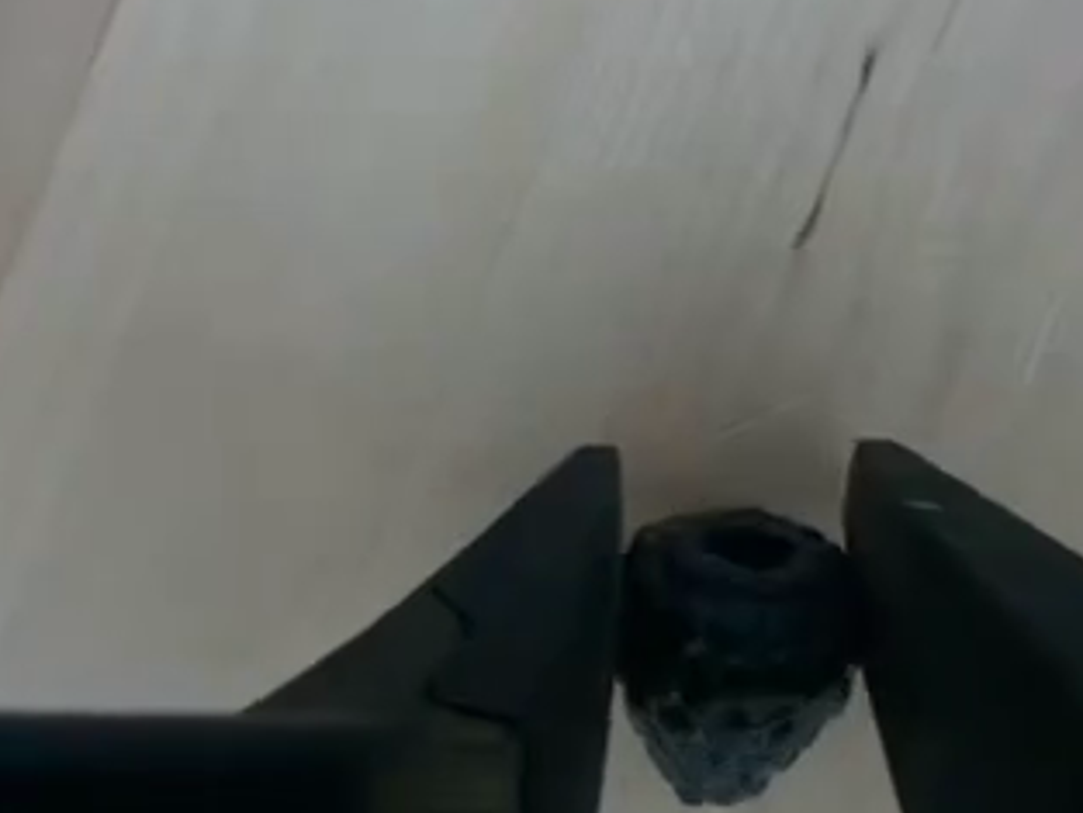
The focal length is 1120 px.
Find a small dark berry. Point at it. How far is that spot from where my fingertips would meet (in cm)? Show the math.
Where the fingertips would meet: at (705, 498), depth ≈ 11.0 cm
Small dark berry: at (735, 638), depth ≈ 8.7 cm
Ahead = object depth - fingertip depth = 8.7 - 11.0 = -2.3 cm
Right of the fingertips ≈ 0.0 cm
Down from the fingertips ≈ 0.7 cm
Total distance = √(ahead² + right² + down²) = √((-2.3)² + 0.0² + 0.7²) = 2.4 cm
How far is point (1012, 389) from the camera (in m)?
0.108
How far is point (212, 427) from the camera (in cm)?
10.8
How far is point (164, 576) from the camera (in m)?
0.108
